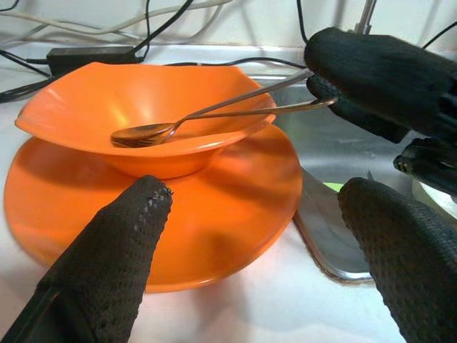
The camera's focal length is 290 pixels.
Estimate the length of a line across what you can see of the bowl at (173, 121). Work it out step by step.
Actual size ≈ 15.9 cm
Edges: (18, 117), (267, 124)
Size in pixels = sqrt((267 - 18)^2 + (124 - 117)^2) = 249 px
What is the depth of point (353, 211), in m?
0.093
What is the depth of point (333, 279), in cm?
17.1
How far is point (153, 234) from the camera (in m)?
0.086
